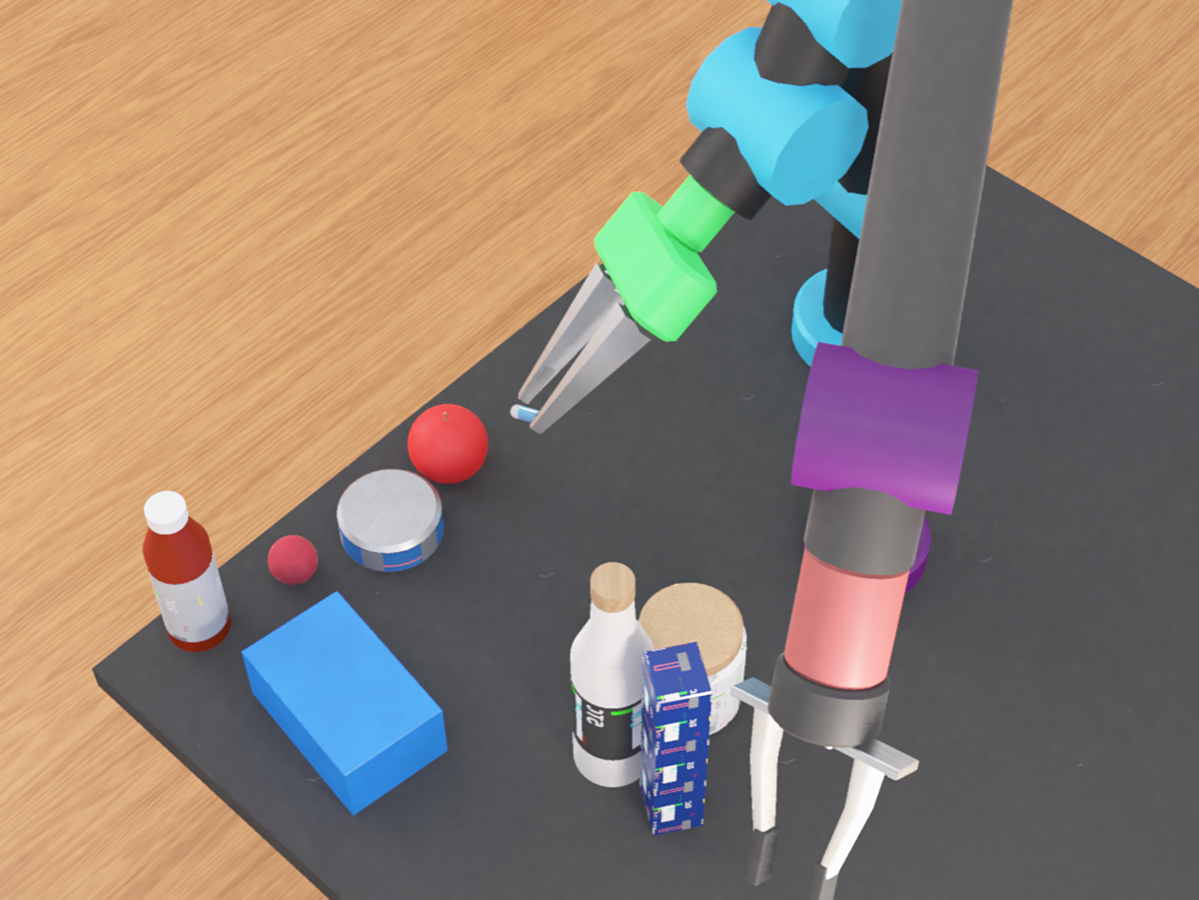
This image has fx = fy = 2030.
Estimate the distance from the camera to the box near (x=674, y=737). (in centimetres) Format: JSON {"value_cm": 140}
Estimate the distance from the camera to the battery near (x=524, y=413). (in centimetres) Format: JSON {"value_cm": 156}
Estimate the distance from the camera to the bottle near (x=184, y=575). (in centimetres) Format: JSON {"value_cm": 152}
Estimate the distance from the camera to the can near (x=390, y=520). (in centimetres) Format: JSON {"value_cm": 164}
